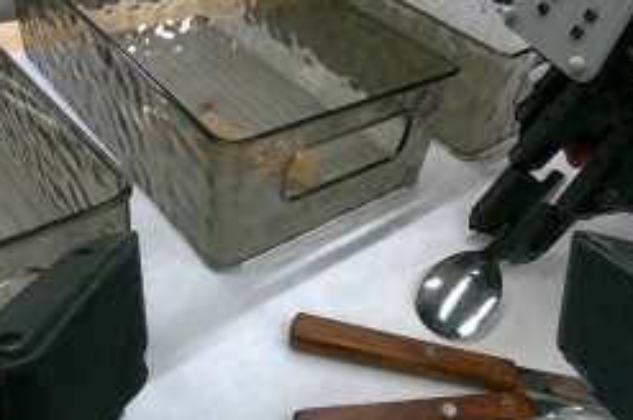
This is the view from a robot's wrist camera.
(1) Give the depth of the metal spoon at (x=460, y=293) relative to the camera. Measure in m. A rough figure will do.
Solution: 0.27 m
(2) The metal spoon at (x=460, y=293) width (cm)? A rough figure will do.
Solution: 4 cm
